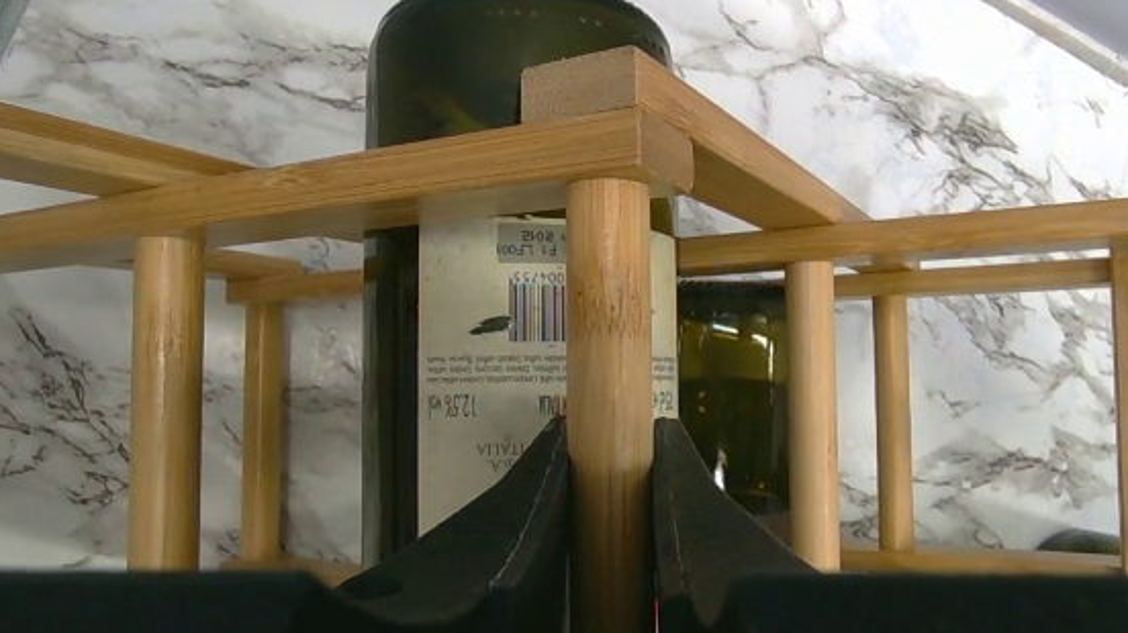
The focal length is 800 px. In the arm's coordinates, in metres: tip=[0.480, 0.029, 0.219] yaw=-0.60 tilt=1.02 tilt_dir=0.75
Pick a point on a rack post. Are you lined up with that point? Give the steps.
Rack post: at (164, 339)
Where the gripper would land, going straight down: (477, 427)
Error right in the image ~ -0.085 m
Error up in the image ~ 0.020 m
Image right, in the arm's axes = (cos(yaw), sin(yaw)) = (cos(-0.60), sin(-0.60)) = (0.825, -0.565)
Image up, in the arm's axes = (-sin(yaw), cos(yaw)) = (0.565, 0.825)
Move = error right * image right + error up * image up = -0.085 * (0.825, -0.565) + 0.020 * (0.565, 0.825) = (-0.059, 0.065) m
Goal = tip + move = (0.480, 0.029) + (-0.059, 0.065) = (0.421, 0.094) m
Distance to move = sqrt((-0.059)**2 + 0.065**2) = 0.088 m
Lined up (within 0.02 m)? 0.088 >= 0.02, so no
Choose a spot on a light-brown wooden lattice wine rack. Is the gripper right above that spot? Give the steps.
Light-brown wooden lattice wine rack: at (618, 131)
Where the gripper would land, going straight down: (477, 427)
Error right in the image ~ -0.010 m (measured parallel to the ground, though from here the point appears right of the landing spot)
Error up in the image ~ 0.046 m
Image right, in the arm's axes = (cos(yaw), sin(yaw)) = (cos(-0.60), sin(-0.60)) = (0.825, -0.565)
Image up, in the arm's axes = (-sin(yaw), cos(yaw)) = (0.565, 0.825)
Move = error right * image right + error up * image up = -0.010 * (0.825, -0.565) + 0.046 * (0.565, 0.825) = (0.018, 0.044) m
Goal = tip + move = (0.480, 0.029) + (0.018, 0.044) = (0.498, 0.073) m
Distance to move = sqrt(0.018**2 + 0.044**2) = 0.048 m
Lined up (within 0.02 m)? 0.048 >= 0.02, so no
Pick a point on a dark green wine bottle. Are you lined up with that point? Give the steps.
Dark green wine bottle: at (454, 43)
Where the gripper would land, going straight down: (477, 427)
Error right in the image ~ -0.030 m
Error up in the image ~ 0.083 m
Image right, in the arm's axes = (cos(yaw), sin(yaw)) = (cos(-0.60), sin(-0.60)) = (0.825, -0.565)
Image up, in the arm's axes = (-sin(yaw), cos(yaw)) = (0.565, 0.825)
Move = error right * image right + error up * image up = -0.030 * (0.825, -0.565) + 0.083 * (0.565, 0.825) = (0.022, 0.085) m
Goal = tip + move = (0.480, 0.029) + (0.022, 0.085) = (0.502, 0.114) m
Distance to move = sqrt(0.022**2 + 0.085**2) = 0.088 m
Lined up (within 0.02 m)? 0.088 >= 0.02, so no
